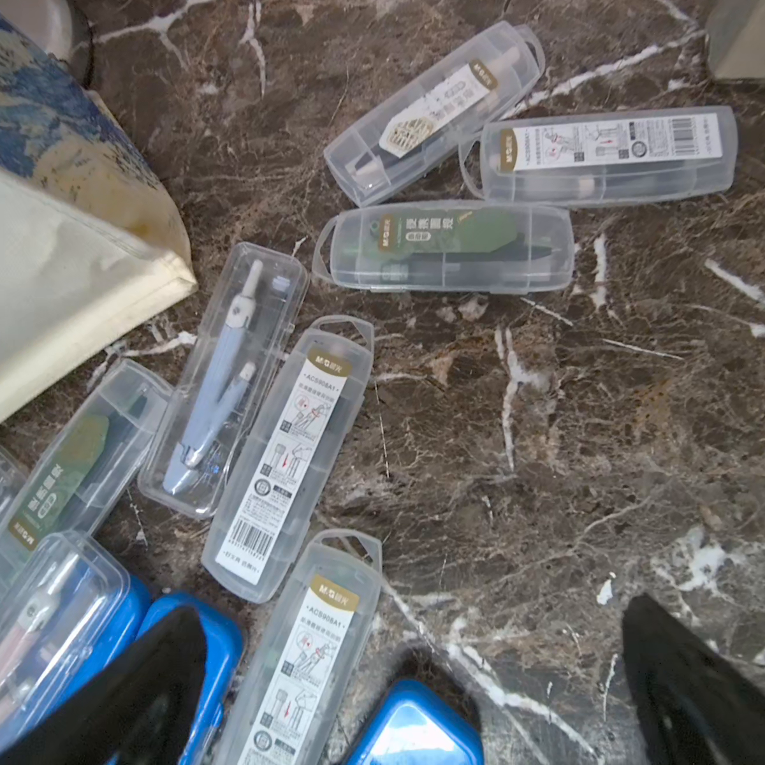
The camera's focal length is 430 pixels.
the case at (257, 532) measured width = 4.5cm
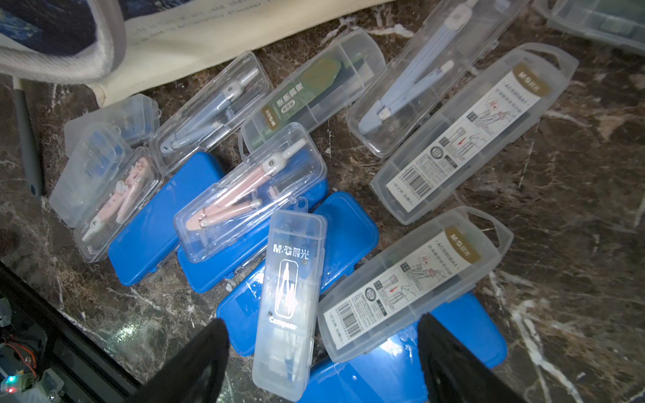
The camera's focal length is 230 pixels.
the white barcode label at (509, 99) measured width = 2.4cm
